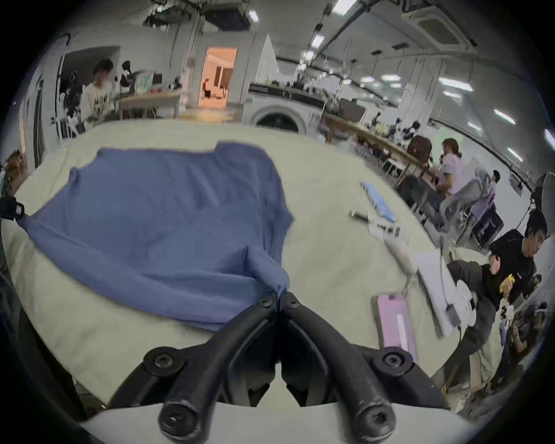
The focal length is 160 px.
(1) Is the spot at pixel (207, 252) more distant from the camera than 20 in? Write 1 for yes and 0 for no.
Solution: 0
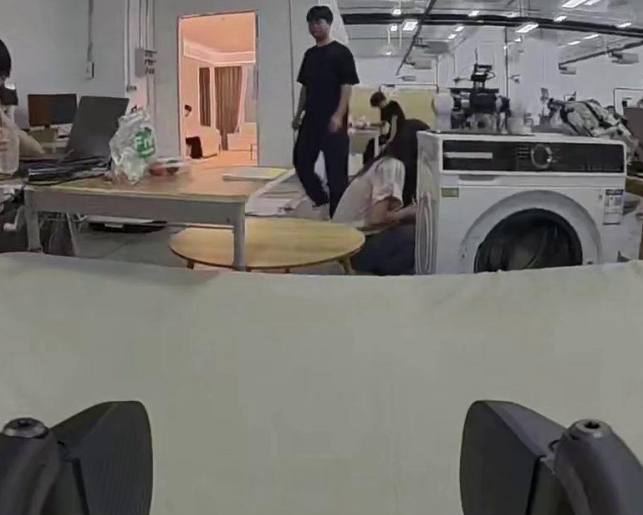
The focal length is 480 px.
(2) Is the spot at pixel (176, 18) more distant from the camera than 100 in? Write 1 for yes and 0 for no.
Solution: 1
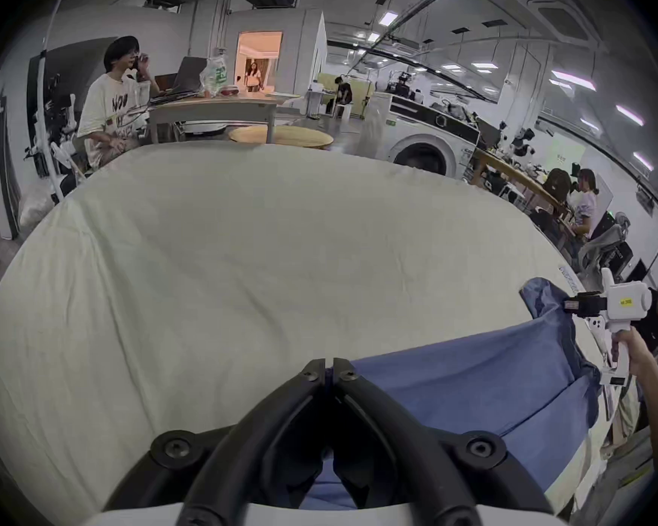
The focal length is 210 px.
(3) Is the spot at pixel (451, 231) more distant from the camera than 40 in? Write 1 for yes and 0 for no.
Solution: 0
